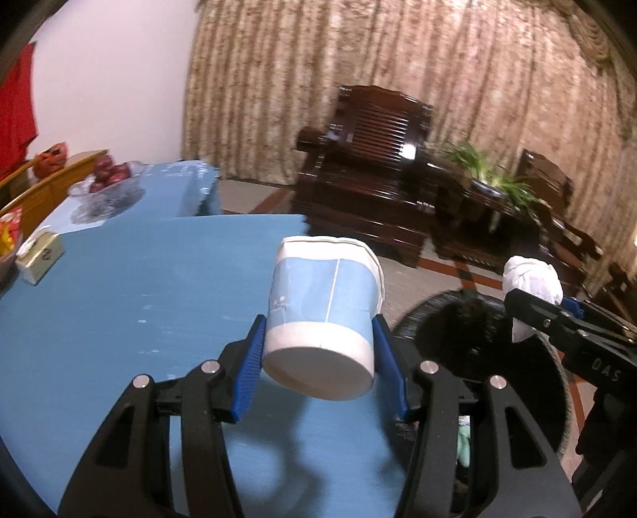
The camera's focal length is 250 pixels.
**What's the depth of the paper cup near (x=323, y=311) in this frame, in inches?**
approx. 3.6 inches

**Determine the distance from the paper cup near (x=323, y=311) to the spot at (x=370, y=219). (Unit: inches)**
approx. 49.6 inches

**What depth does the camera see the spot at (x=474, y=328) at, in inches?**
approx. 13.5 inches

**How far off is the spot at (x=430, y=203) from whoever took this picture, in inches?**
approx. 47.6 inches

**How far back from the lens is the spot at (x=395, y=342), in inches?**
approx. 3.4 inches

